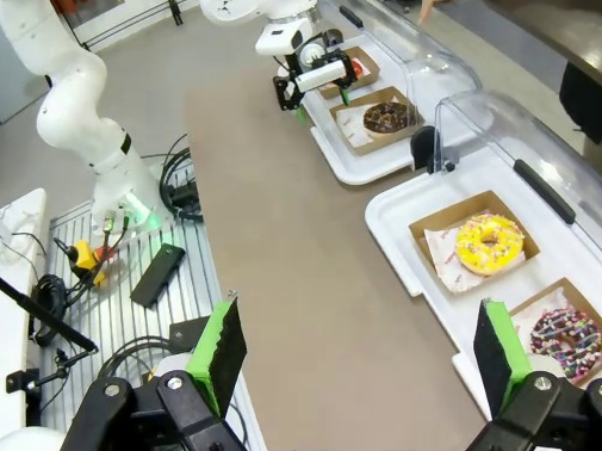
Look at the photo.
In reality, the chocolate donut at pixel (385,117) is 0.083 m wide.
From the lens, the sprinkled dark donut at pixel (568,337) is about 0.445 m away.
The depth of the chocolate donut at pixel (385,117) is 0.788 m.
